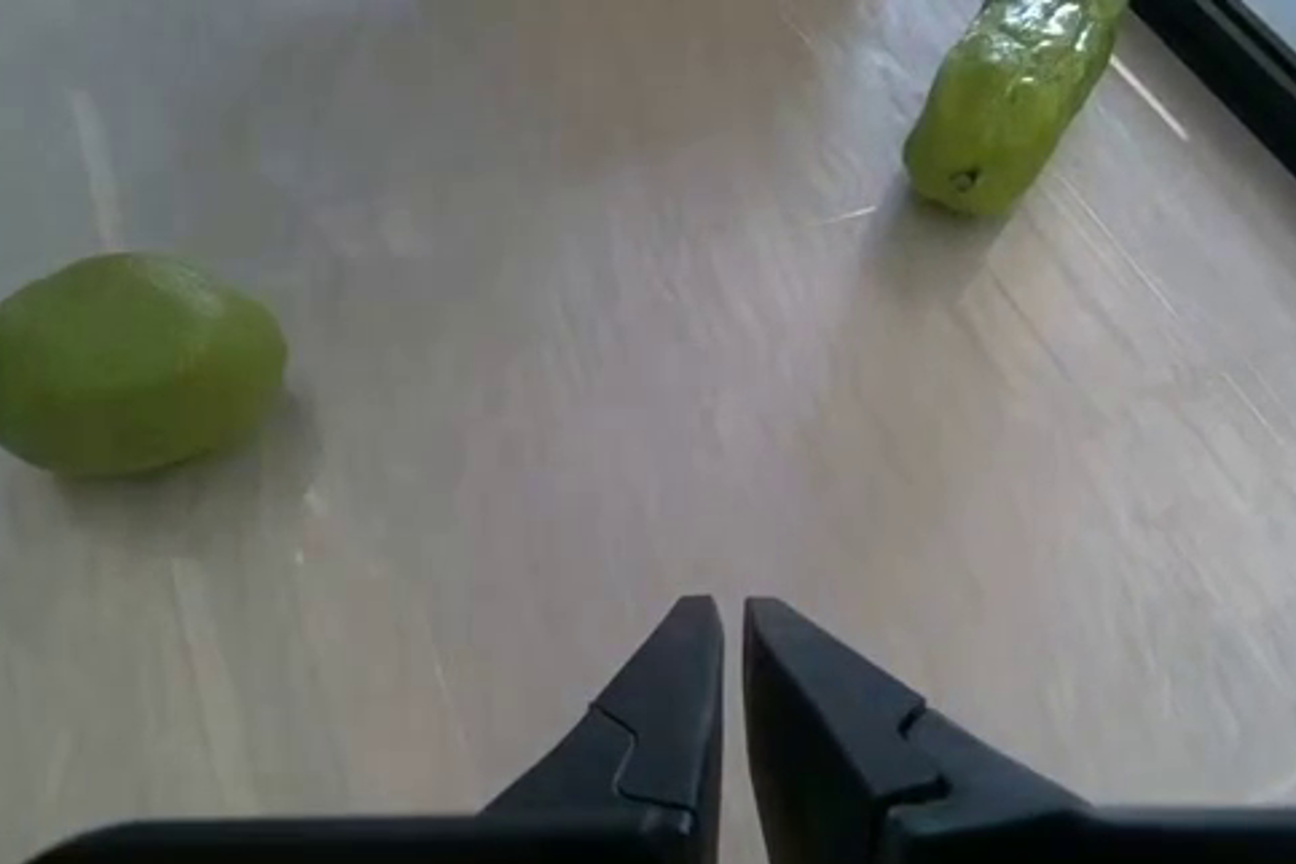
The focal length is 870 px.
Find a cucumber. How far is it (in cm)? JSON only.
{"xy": [1026, 63], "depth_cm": 24.3}
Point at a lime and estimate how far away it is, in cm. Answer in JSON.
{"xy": [119, 366], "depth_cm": 16.9}
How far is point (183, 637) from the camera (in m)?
0.181
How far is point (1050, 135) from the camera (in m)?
0.247
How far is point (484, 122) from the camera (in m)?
0.263
